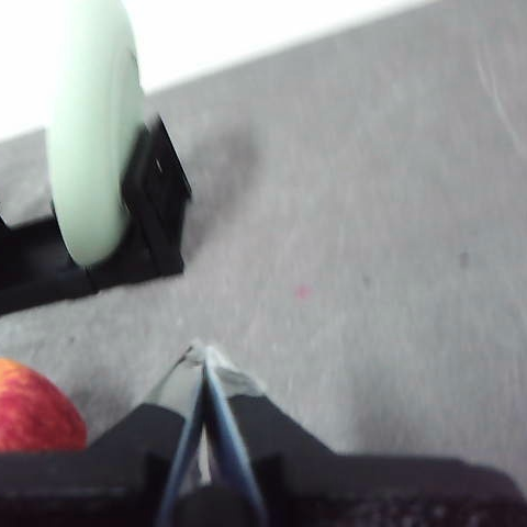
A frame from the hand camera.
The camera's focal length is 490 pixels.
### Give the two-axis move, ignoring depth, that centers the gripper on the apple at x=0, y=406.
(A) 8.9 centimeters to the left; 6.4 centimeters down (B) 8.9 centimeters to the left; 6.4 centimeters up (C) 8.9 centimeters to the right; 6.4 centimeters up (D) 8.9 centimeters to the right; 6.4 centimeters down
A

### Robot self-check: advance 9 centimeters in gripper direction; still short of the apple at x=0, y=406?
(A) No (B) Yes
A

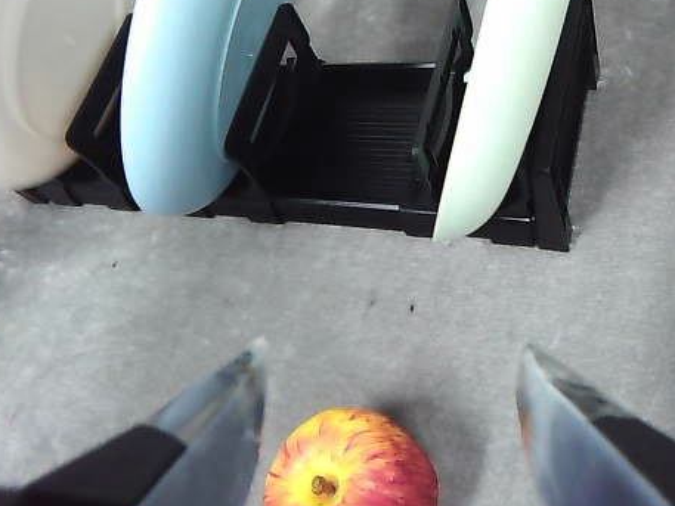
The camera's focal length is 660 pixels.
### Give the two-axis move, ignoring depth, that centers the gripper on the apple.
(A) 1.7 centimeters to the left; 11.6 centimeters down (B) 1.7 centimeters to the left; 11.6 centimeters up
A

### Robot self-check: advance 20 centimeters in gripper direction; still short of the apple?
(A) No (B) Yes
A

